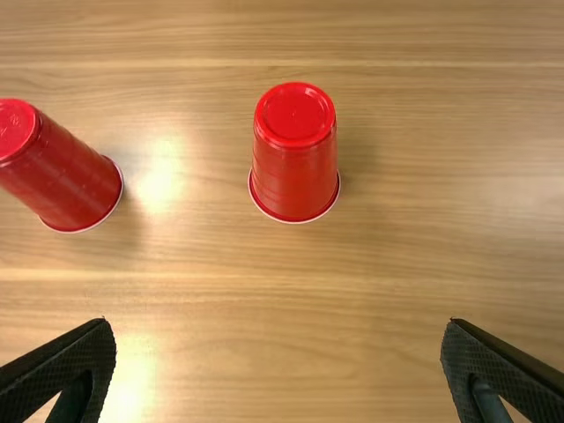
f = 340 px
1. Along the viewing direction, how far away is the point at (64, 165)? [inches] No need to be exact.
12 in.
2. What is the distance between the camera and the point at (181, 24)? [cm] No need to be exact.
46 cm, roughly.
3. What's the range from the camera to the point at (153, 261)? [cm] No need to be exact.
34 cm, roughly.
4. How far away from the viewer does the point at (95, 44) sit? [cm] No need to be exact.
Looks like 45 cm.
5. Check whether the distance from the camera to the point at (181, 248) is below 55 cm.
Yep.
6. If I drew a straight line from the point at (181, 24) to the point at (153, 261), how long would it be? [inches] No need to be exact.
I get 13 in.
